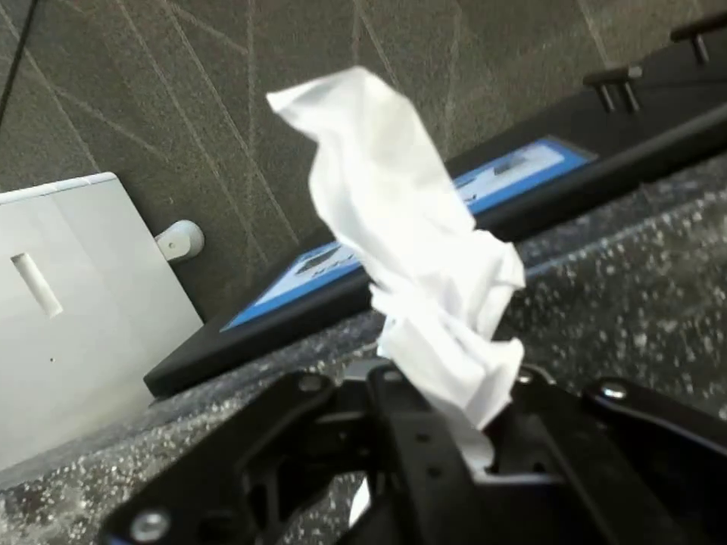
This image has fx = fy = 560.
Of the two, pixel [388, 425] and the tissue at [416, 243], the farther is the tissue at [416, 243].
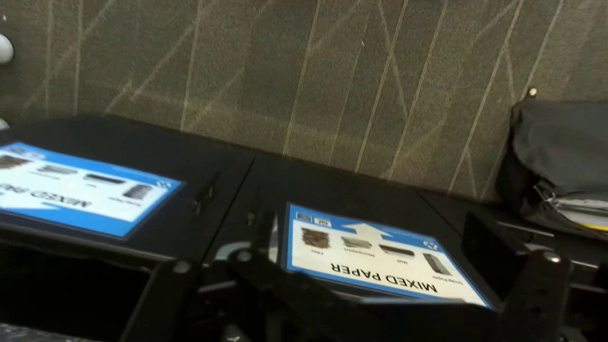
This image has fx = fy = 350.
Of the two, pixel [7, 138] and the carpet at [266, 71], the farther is the carpet at [266, 71].
